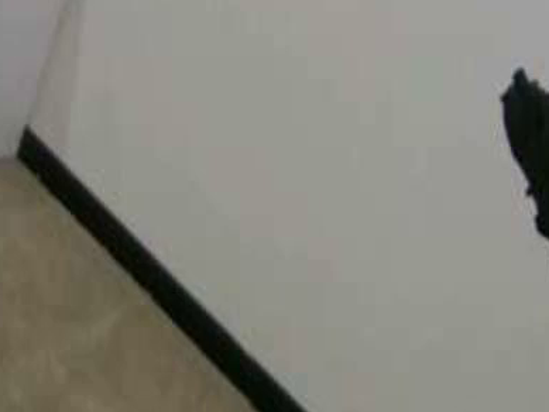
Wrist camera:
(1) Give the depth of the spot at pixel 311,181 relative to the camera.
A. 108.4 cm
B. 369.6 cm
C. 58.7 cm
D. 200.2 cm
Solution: A
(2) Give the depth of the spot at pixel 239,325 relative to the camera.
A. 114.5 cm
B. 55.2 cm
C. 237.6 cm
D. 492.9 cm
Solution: A
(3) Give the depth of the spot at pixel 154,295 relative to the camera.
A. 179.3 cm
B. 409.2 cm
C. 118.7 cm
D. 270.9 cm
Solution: C
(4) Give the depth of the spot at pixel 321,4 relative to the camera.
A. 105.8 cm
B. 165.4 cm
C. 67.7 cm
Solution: A
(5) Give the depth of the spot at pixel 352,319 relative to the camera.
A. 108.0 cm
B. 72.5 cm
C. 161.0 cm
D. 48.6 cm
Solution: A
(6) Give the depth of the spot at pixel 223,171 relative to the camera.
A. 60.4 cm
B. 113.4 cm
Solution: B
